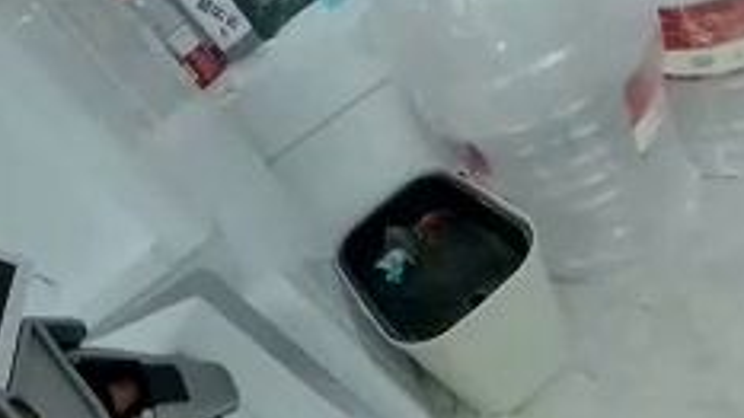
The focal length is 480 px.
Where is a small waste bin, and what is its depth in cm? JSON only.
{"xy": [442, 266], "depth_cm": 54.7}
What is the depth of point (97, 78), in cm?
29.2
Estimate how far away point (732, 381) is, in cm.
38.1
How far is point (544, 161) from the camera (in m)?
0.471
